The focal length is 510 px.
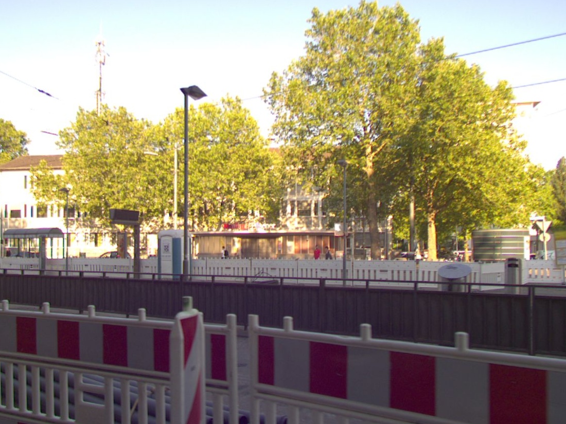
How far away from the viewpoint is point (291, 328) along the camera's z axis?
8502 millimetres

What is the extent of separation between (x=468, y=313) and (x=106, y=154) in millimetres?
47083

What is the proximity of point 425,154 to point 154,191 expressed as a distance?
83.5 feet

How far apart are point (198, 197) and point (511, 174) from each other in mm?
29125

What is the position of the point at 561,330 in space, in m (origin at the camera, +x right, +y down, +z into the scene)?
(3.42, 1.45, 6.89)

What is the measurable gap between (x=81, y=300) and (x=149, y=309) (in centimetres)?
199

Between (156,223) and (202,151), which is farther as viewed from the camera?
(156,223)

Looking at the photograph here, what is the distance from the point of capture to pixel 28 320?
10.2m

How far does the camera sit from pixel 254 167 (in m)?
53.4

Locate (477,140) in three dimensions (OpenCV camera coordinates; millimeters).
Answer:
(12661, -4551, 36698)

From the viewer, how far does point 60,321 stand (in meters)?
10.1

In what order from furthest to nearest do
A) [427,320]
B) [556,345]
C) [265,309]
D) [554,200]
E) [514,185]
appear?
1. [554,200]
2. [514,185]
3. [265,309]
4. [427,320]
5. [556,345]

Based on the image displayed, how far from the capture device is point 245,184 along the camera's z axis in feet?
177

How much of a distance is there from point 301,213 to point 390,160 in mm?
32047

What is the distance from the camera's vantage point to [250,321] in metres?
8.82

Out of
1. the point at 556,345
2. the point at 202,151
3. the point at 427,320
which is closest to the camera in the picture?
the point at 556,345

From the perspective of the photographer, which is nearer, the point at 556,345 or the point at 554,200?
the point at 556,345

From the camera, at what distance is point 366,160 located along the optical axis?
128 ft

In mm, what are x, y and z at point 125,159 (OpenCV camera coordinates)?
(-15321, -5040, 48618)

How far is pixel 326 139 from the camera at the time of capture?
35.5 metres

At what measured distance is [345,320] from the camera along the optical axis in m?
8.10

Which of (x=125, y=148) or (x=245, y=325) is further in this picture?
(x=125, y=148)

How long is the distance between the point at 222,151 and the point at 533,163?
26.4 metres
